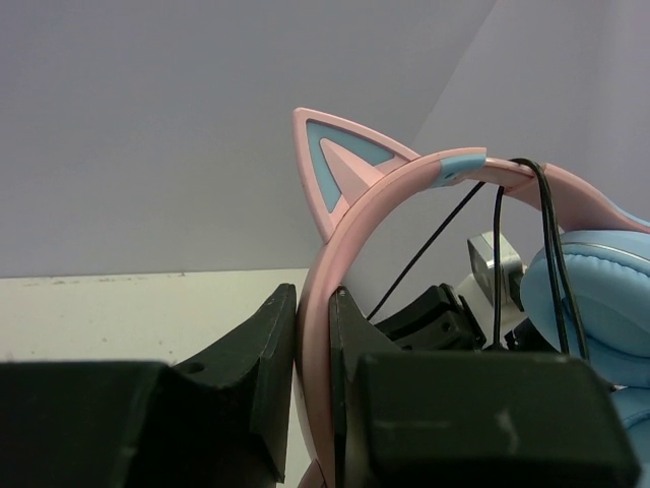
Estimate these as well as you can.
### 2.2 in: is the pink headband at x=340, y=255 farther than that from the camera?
Yes.

